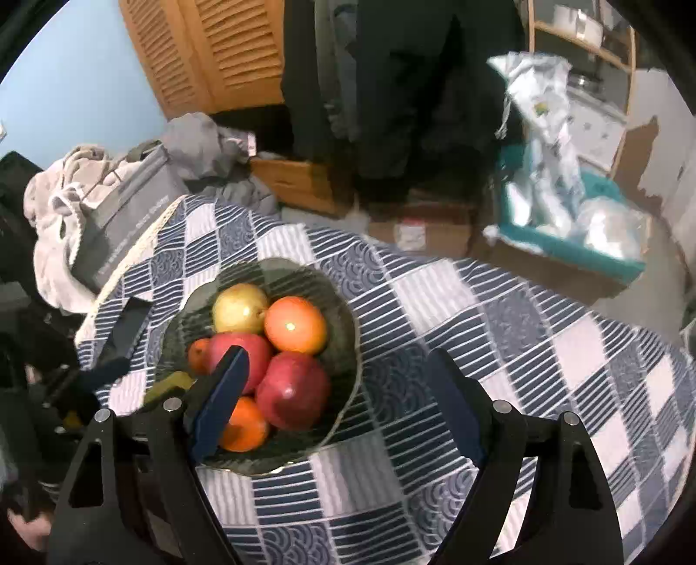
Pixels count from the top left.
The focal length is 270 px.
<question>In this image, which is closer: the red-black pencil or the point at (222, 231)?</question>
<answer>I don't see a red-black pencil.</answer>
<question>For the dark red apple at (294, 388) and the point at (485, 101), whose distance to the camera is larger?</question>
<answer>The point at (485, 101)</answer>
<question>If I drew a straight line from the point at (432, 291) to the point at (388, 145), how long would it be in cm?</question>
<answer>31.6 centimeters</answer>
<question>Point to the bowl, then give the depth in cm.</question>
<answer>(343, 313), 26.4 centimeters</answer>
